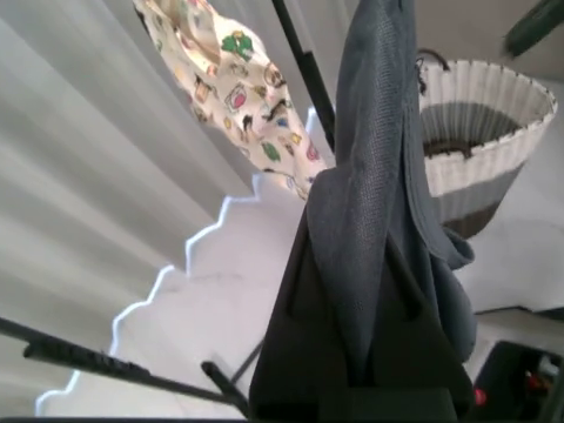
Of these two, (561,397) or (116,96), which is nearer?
(561,397)

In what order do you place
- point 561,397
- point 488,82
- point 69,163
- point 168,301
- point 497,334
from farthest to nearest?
point 168,301
point 69,163
point 488,82
point 497,334
point 561,397

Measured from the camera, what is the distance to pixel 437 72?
39.89 inches

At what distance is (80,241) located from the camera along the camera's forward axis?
4.168ft

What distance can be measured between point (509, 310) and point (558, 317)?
98 mm

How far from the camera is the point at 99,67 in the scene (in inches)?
42.45

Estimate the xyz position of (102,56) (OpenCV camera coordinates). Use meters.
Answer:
(-0.489, -0.424, 1.071)

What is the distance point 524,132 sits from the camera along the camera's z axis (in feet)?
2.694

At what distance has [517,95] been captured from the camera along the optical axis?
934mm

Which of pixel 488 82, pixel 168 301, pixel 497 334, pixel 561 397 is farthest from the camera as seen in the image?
pixel 168 301

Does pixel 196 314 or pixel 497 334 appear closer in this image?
pixel 497 334

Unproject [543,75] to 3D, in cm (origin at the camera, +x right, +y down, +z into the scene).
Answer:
(100.9, -52.4, 139.7)

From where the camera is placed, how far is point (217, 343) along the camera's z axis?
4.353 feet

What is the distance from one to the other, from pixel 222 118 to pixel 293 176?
0.186 m

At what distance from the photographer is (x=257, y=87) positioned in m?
0.638

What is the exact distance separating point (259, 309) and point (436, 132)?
2.761ft

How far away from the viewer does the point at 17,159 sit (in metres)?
1.045

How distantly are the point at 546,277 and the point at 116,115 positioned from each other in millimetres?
1341

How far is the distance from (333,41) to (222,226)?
3.014 feet

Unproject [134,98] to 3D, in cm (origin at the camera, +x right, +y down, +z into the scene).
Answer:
(-44.4, -34.3, 118.0)

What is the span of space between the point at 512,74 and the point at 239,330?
3.684 ft

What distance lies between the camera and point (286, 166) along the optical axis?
0.787 m

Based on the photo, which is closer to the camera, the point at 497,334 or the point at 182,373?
the point at 497,334
